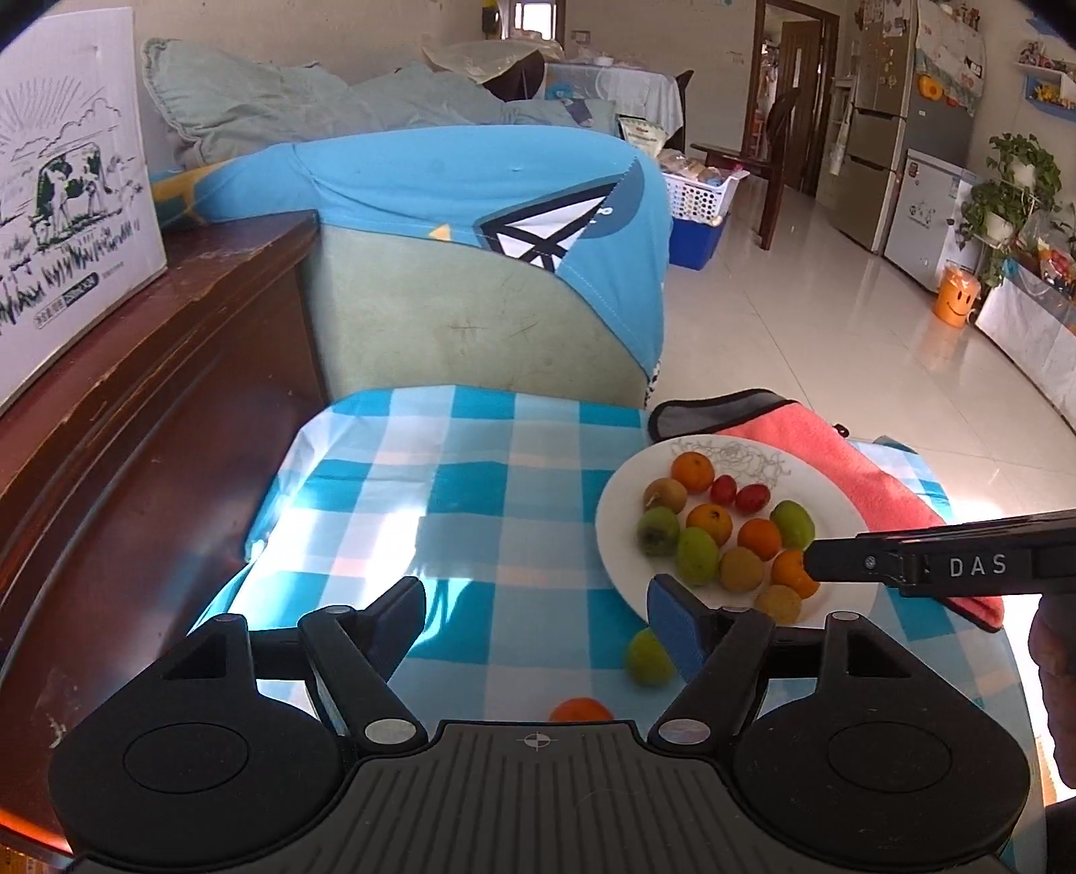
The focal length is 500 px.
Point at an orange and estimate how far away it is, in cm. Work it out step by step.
Position in the image: (693, 468)
Opposite edges: (677, 457), (710, 485)
Size in the image = √((710 - 677)² + (485 - 457)²) = 43 px
Real size ≈ 3.1 cm
Depth = focal length · real size / size in the image = 500 · 3.1 / 43 = 36.0 cm
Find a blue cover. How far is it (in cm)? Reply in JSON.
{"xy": [577, 204], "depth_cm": 34.2}
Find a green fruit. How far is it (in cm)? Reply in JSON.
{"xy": [647, 663], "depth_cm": 23.8}
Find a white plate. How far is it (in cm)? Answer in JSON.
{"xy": [748, 462], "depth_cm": 37.3}
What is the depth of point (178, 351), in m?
0.212
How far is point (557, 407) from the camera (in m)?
0.440
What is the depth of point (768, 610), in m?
0.258
